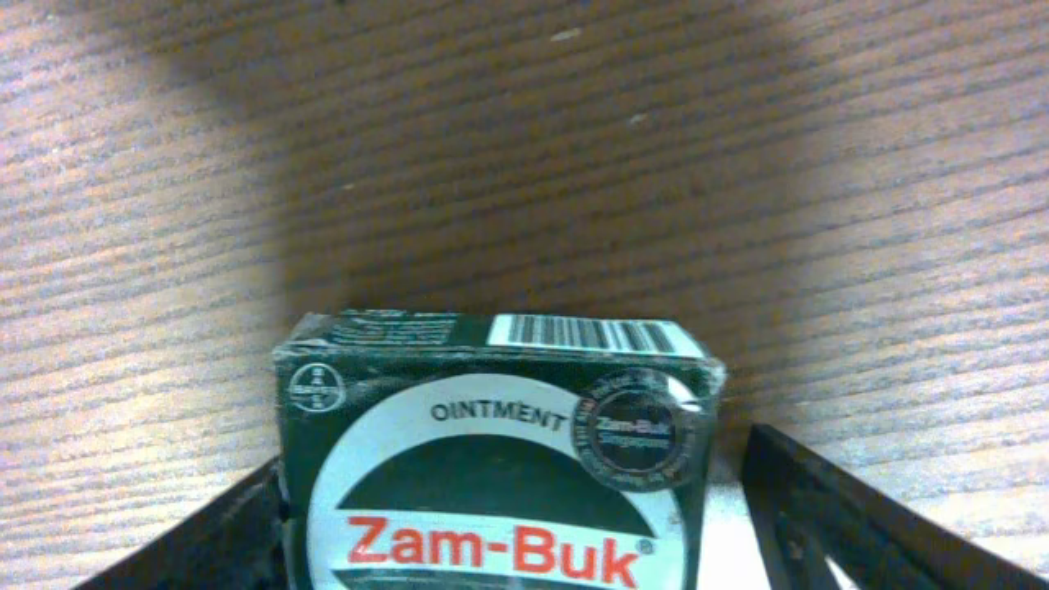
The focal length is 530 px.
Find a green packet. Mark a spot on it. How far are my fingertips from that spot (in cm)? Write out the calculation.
Where the fingertips would meet: at (518, 488), depth ≈ 9.5 cm
Green packet: at (497, 436), depth ≈ 7.8 cm
Forward = object depth - fingertip depth = 7.8 - 9.5 = -1.7 cm
Right of the fingertips ≈ -0.3 cm
Down from the fingertips ≈ -1.4 cm
Total distance = √(forward² + right² + down²) = √((-1.7)² + (-0.3)² + (-1.4)²) = 2.2 cm
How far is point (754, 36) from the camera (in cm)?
8.5
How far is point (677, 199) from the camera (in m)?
0.090
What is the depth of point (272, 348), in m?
0.101
